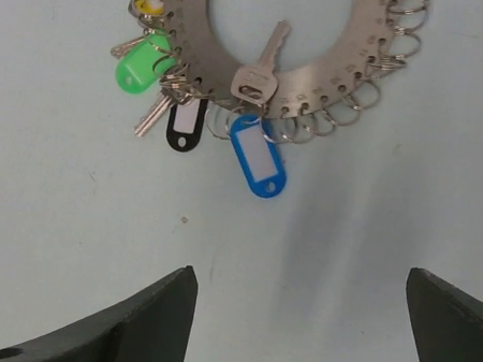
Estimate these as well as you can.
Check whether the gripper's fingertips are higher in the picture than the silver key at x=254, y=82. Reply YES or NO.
NO.
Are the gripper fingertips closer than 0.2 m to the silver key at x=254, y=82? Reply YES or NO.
YES.
